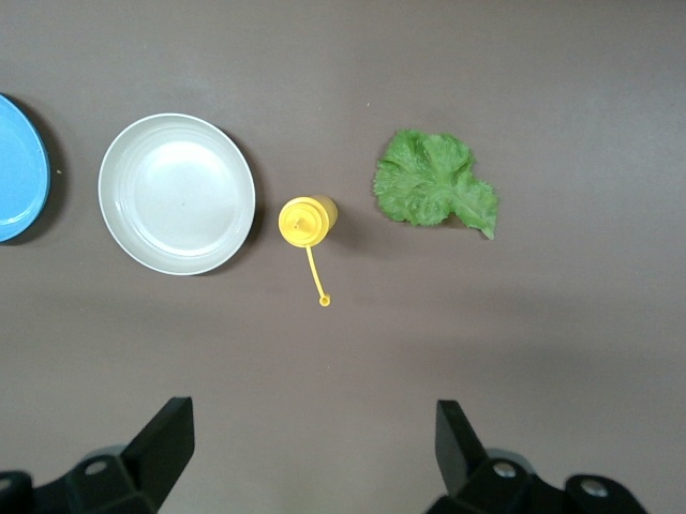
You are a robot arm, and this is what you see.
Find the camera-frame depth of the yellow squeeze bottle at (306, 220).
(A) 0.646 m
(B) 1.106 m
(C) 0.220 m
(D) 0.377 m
D
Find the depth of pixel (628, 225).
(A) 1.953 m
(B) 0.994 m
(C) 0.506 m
C
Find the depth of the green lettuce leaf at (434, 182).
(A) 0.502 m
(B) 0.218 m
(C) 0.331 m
A
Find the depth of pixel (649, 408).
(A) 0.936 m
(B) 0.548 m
B
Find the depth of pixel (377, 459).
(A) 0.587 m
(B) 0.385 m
A
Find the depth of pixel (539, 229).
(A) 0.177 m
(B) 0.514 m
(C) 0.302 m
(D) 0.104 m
B
